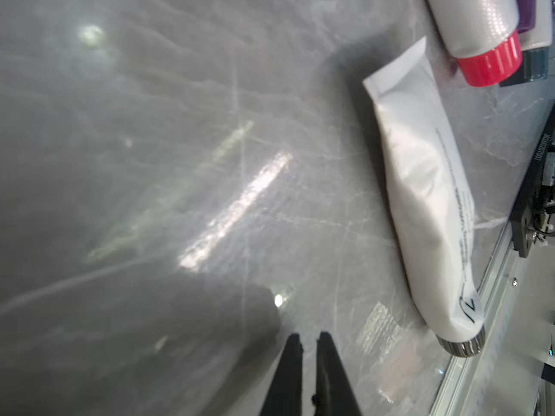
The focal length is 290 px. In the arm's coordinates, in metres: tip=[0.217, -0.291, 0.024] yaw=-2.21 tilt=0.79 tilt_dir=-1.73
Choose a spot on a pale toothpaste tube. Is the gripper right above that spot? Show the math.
Pale toothpaste tube: at (431, 198)
Going straight down, the gripper lands at: (293, 333)
Offset right in the picture ≈ 0.048 m
Offset up in the picture ≈ 0.042 m
Picture right, in the arm's axes = (cos(yaw), sin(yaw)) = (cos(-2.21), sin(-2.21)) = (-0.597, -0.803)
Picture up, in the arm's axes = (-sin(yaw), cos(yaw)) = (0.803, -0.597)
Move = offset right × picture right + offset up × picture up = 0.048 × (-0.597, -0.803) + 0.042 × (0.803, -0.597) = (0.005, -0.064) m
Target = tip + move = (0.217, -0.291) + (0.005, -0.064) = (0.222, -0.355) m
Length of the move = √(0.005² + (-0.064)²) = 0.064 m
Lined up (within 0.02 m)? 0.064 ≥ 0.02, so no
